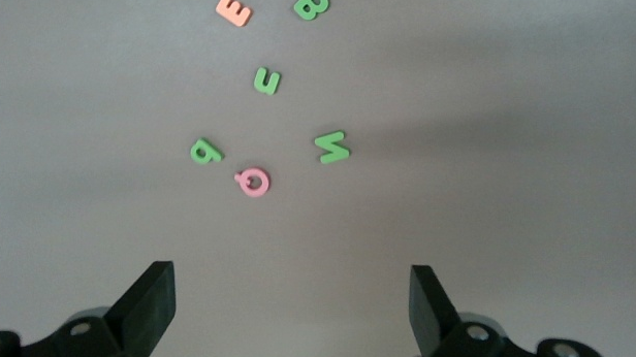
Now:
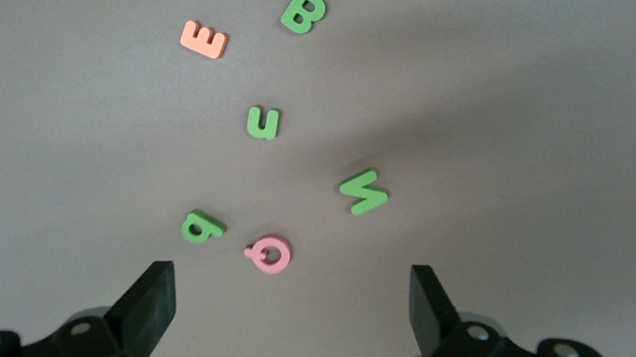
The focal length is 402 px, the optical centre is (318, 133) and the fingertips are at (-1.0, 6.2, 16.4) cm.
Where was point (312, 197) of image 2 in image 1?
[293, 144]
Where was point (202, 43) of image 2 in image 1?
[232, 13]
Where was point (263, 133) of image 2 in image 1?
[265, 89]
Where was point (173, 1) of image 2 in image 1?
out of view
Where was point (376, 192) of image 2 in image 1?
[341, 148]
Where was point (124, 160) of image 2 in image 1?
[156, 90]
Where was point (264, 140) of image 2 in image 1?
[265, 94]
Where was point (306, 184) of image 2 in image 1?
[290, 133]
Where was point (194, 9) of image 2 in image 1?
out of view
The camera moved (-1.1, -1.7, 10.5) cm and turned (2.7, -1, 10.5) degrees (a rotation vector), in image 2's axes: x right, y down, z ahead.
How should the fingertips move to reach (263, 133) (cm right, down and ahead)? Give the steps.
Match in image 1: (265, 89)
Lens distortion: small, but the parallax is too slight for a reliable depth
Depth by eye ≈ 31.6 cm
Right of the camera = (x - centre x) × depth / focal length = (263 - 318) × 31.6 / 402 = -4.3 cm
Down from the camera = (y - centre y) × depth / focal length = (133 - 133) × 31.6 / 402 = 0.0 cm
Offset = (right, down, depth) - fingertips = (-4.3, 0.0, 31.6) - (-1.0, 6.2, 16.4) = (-3.3, -6.2, 15.2) cm
Between the fingers? no
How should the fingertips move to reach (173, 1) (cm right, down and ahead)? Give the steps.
Match in image 1: out of view, so can't triangulate
Depth by eye ≈ 30.3 cm
Right of the camera = (x - centre x) × depth / focal length = (173 - 318) × 30.3 / 402 = -10.9 cm
Down from the camera = (y - centre y) × depth / focal length = (1 - 133) × 30.3 / 402 = -9.9 cm
Offset = (right, down, depth) - fingertips = (-10.9, -9.9, 30.3) - (-1.0, 6.2, 16.4) = (-9.9, -16.1, 13.9) cm
Between the fingers? no
